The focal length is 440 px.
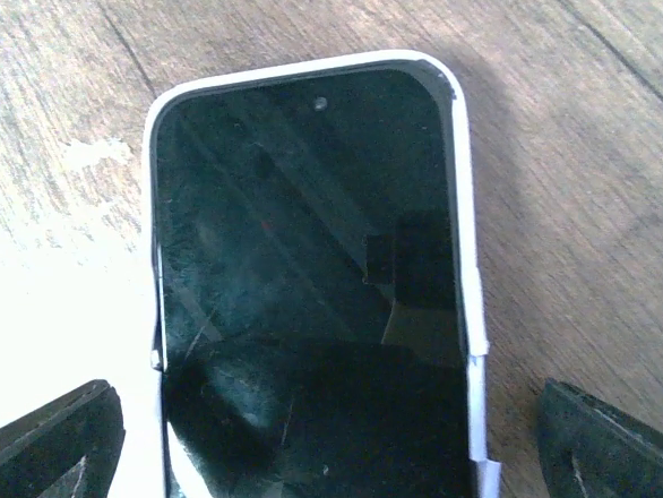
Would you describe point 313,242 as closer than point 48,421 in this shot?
No

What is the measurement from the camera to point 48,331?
125 millimetres

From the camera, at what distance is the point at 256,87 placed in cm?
10.4

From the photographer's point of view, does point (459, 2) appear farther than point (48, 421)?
Yes

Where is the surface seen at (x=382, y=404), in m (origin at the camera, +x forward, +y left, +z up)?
(0.097, -0.011, -0.034)

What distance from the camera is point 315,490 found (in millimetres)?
99

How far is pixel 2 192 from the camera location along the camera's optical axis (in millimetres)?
129

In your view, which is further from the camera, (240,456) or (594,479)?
(240,456)

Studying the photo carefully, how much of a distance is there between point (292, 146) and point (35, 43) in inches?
3.59

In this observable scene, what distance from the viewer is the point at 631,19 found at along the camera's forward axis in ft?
0.321

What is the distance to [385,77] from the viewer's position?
0.326ft

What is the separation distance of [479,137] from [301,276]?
53mm

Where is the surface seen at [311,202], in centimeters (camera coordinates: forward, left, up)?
(10.2, 0.5, 1.1)

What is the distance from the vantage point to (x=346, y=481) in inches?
3.84

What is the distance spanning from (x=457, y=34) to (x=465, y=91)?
1.4cm

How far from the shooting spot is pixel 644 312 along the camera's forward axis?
0.095 meters

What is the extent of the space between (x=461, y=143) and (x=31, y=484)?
0.325 ft

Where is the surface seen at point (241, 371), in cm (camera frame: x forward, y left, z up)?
(10.3, 2.1, -2.9)

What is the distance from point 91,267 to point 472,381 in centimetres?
10.4

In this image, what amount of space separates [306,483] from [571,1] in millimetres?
125

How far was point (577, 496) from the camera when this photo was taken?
0.265ft
